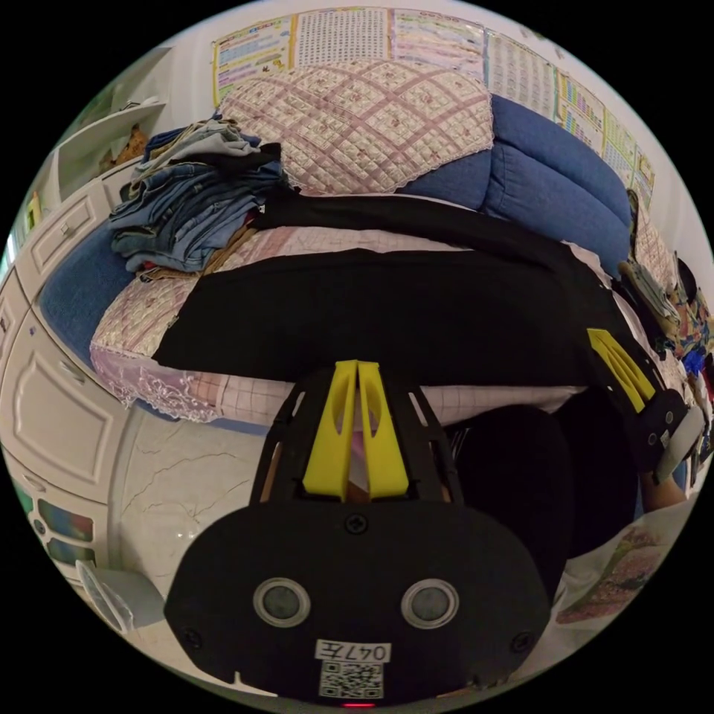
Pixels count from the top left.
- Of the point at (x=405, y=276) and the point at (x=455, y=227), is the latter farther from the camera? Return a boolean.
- true
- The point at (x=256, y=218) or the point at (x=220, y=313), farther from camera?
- the point at (x=256, y=218)
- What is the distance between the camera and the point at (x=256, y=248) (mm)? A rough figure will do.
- 479 millimeters
